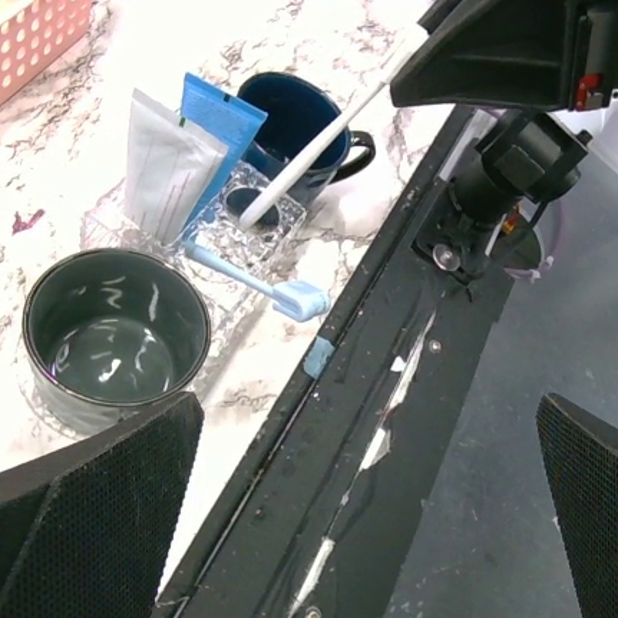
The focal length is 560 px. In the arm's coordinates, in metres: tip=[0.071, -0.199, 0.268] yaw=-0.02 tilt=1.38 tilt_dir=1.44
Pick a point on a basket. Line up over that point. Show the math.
Basket: pixel (10, 30)
Spot straight below the gripper: (188, 532)
Gap right in the picture: about -0.168 m
Gap up in the picture: about 0.285 m
Picture right, in the arm's axes = (cos(yaw), sin(yaw)) = (cos(-0.02), sin(-0.02)) = (1.000, -0.020)
Picture up, in the arm's axes = (-sin(yaw), cos(yaw)) = (0.020, 1.000)
Move = gap right * picture right + gap up * picture up = -0.168 * (1.000, -0.020) + 0.285 * (0.020, 1.000) = (-0.162, 0.288) m
Goal = tip + move = (0.071, -0.199) + (-0.162, 0.288) = (-0.091, 0.089) m
Distance to move = sqrt((-0.162)^2 + 0.288^2) = 0.330 m
Lined up to begin with (within 0.02 m)? 0.330 >= 0.02, so no
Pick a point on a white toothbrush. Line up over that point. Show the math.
White toothbrush: pixel (415, 35)
Spot straight below the gripper: (188, 532)
Gap right in the picture: about 0.025 m
Gap up in the picture: about 0.184 m
Picture right, in the arm's axes = (cos(yaw), sin(yaw)) = (cos(-0.02), sin(-0.02)) = (1.000, -0.020)
Picture up, in the arm's axes = (-sin(yaw), cos(yaw)) = (0.020, 1.000)
Move = gap right * picture right + gap up * picture up = 0.025 * (1.000, -0.020) + 0.184 * (0.020, 1.000) = (0.029, 0.183) m
Goal = tip + move = (0.071, -0.199) + (0.029, 0.183) = (0.100, -0.016) m
Distance to move = sqrt(0.029^2 + 0.183^2) = 0.185 m
Lined up to begin with (within 0.02 m)? 0.185 >= 0.02, so no
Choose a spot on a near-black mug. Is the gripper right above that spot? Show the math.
Near-black mug: pixel (297, 106)
Spot straight below the gripper: (188, 532)
Gap right in the picture: about 0.021 m
Gap up in the picture: about 0.314 m
Picture right, in the arm's axes = (cos(yaw), sin(yaw)) = (cos(-0.02), sin(-0.02)) = (1.000, -0.020)
Picture up, in the arm's axes = (-sin(yaw), cos(yaw)) = (0.020, 1.000)
Move = gap right * picture right + gap up * picture up = 0.021 * (1.000, -0.020) + 0.314 * (0.020, 1.000) = (0.027, 0.314) m
Goal = tip + move = (0.071, -0.199) + (0.027, 0.314) = (0.098, 0.115) m
Distance to move = sqrt(0.027^2 + 0.314^2) = 0.315 m
Lined up (within 0.02 m)? 0.315 >= 0.02, so no
